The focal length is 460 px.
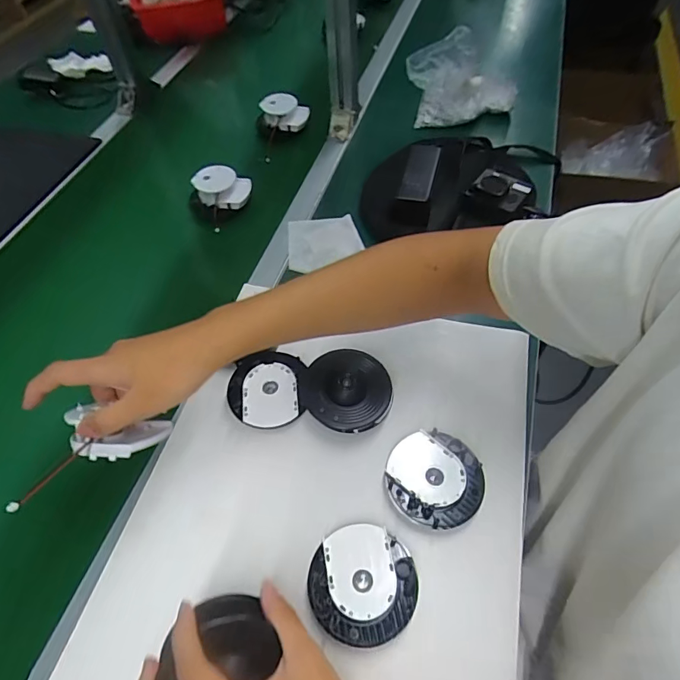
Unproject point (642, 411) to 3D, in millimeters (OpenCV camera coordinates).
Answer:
(201, 47, 303)

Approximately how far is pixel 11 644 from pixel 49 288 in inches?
31.18

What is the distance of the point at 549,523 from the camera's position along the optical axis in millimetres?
437

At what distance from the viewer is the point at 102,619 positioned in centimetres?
42.4

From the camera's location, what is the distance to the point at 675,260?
272mm

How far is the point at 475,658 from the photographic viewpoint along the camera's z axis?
1.296 ft

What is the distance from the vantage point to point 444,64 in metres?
0.770

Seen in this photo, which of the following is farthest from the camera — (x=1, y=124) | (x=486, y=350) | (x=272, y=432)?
(x=1, y=124)

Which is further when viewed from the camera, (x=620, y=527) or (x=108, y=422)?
(x=108, y=422)

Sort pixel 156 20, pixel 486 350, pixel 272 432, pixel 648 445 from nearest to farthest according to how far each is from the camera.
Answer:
pixel 648 445, pixel 272 432, pixel 486 350, pixel 156 20

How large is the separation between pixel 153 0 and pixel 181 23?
0.313ft

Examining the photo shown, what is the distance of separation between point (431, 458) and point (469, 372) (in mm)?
135

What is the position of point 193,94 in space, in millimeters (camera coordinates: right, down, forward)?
(-397, -665, 1236)

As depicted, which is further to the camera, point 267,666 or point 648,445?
point 267,666

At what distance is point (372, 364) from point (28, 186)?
97.3 centimetres

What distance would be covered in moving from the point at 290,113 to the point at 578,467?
0.732 metres

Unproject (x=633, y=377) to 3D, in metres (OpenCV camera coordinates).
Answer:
(0.204, 0.026, 0.318)

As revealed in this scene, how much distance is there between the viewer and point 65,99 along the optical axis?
3.091 feet

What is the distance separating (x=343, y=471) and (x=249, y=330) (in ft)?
0.700

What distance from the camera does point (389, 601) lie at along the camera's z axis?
39.9 cm

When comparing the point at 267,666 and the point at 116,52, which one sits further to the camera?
the point at 116,52

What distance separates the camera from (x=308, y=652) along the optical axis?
0.315m

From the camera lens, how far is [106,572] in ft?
1.463
